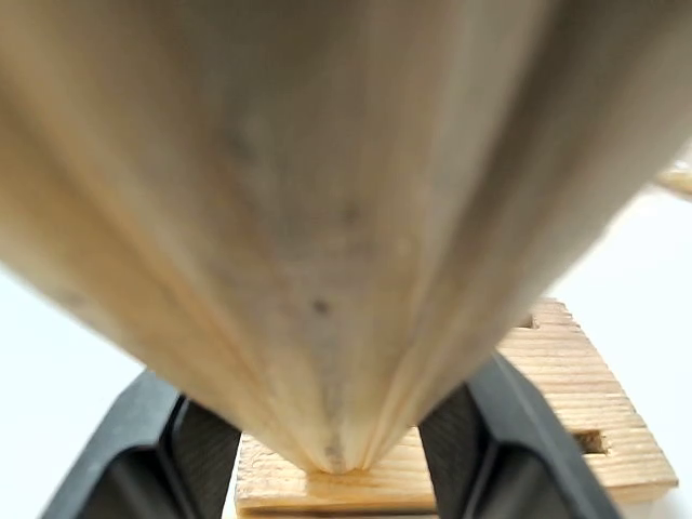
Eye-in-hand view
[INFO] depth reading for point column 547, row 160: 4 centimeters.
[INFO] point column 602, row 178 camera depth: 4 centimeters.
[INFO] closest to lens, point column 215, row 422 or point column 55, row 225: Point column 55, row 225.
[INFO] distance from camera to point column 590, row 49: 3 centimeters.
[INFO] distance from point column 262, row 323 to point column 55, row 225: 3 centimeters.
